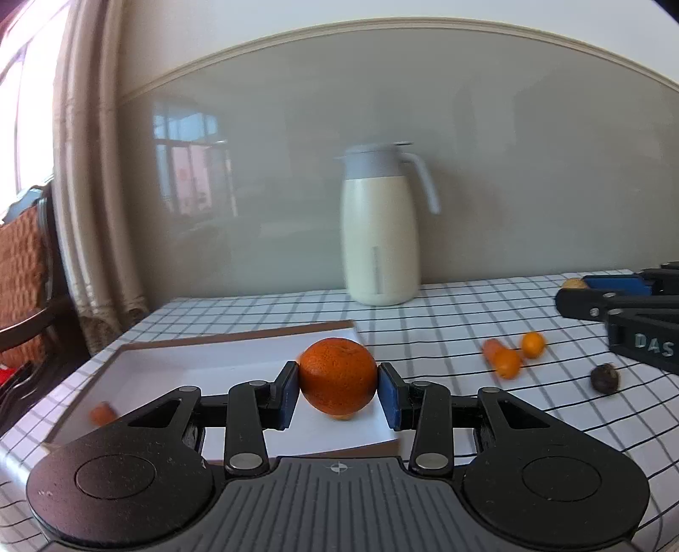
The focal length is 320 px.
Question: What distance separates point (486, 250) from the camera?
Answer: 23.8 in

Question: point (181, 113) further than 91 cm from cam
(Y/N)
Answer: N

